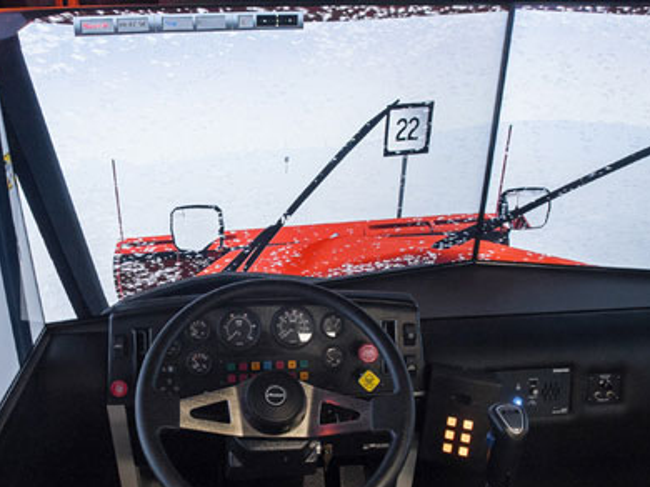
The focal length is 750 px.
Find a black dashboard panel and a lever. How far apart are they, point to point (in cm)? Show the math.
Black dashboard panel: pixel (262, 346), depth ≈ 130.2 cm
Lever: pixel (500, 474), depth ≈ 137.2 cm
Difference in the image plane ≈ 49.7 cm
Depth difference = 137.2 − 130.2 = 7.0 cm
Straight-line distance = √(difference in the image plane² + depth difference²) = √(49.7² + 7.0²) = 50.2 cm
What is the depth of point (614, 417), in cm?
172.2
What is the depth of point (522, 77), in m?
1.697
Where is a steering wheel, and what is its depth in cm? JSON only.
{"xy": [274, 412], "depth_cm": 122.0}
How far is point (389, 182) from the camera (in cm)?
178.8
